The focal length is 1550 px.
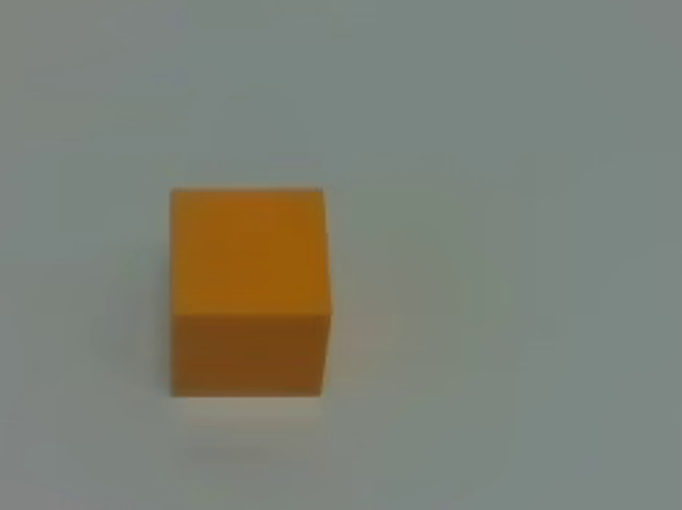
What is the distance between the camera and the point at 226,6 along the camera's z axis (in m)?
0.490

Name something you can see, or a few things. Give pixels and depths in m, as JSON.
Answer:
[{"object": "orange cube", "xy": [247, 290], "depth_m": 0.382}]

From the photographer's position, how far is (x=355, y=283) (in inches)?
16.77

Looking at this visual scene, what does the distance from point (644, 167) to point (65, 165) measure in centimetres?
17.0

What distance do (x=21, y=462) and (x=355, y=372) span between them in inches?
3.46

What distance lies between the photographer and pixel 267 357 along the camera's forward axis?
0.390 meters

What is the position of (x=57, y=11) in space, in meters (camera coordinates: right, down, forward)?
(-0.087, -0.075, 0.482)

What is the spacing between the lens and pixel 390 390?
404 mm

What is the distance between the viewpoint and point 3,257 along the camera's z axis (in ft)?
1.385

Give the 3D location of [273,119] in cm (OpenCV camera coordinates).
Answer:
(-2.0, -4.0, 46.2)

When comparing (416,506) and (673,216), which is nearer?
(416,506)

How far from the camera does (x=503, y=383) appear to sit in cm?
40.9

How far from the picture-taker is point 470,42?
1.604 feet

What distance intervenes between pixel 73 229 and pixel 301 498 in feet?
0.342

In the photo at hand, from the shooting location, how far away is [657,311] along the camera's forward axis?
16.84 inches

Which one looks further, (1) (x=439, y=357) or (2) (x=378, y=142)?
(2) (x=378, y=142)

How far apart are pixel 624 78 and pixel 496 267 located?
90mm
